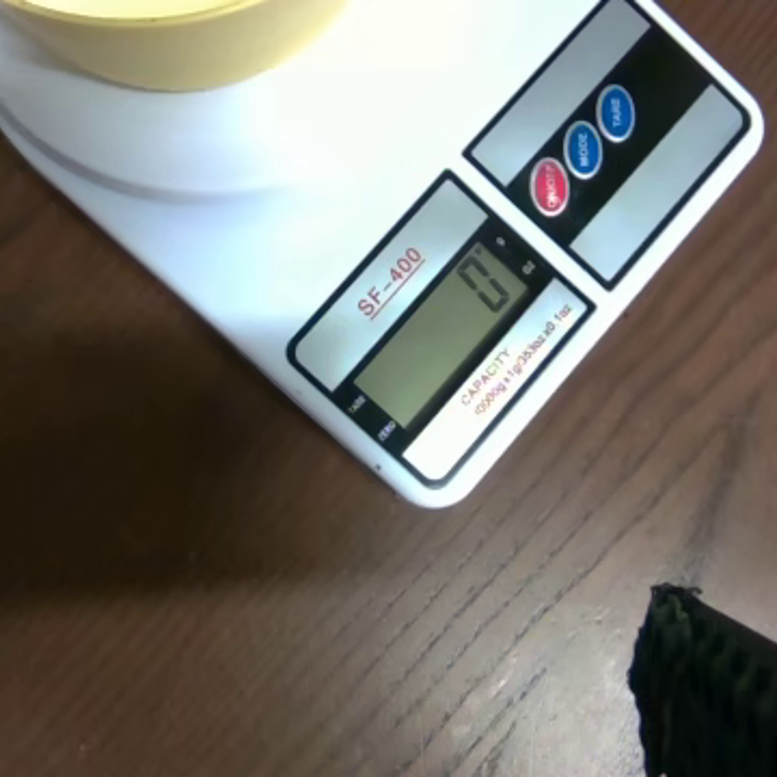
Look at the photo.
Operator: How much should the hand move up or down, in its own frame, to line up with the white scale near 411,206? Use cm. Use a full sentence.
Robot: In the tool frame, the up-or-down offset from the tool line to the white scale is 3.3 centimeters up.
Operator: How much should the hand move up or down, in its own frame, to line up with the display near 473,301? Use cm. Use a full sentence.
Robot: In the tool frame, the up-or-down offset from the tool line to the display near 473,301 is 1.0 centimeters up.
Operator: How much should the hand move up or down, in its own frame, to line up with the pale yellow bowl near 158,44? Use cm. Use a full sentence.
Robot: In the tool frame, the up-or-down offset from the tool line to the pale yellow bowl is 7.2 centimeters up.
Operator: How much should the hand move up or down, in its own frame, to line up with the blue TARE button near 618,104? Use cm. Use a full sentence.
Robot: In the tool frame, the up-or-down offset from the tool line to the blue TARE button near 618,104 is 5.7 centimeters up.
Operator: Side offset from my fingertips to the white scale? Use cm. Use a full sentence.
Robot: To be in line with the white scale, the fingertips should slide 2.7 centimeters to the right.
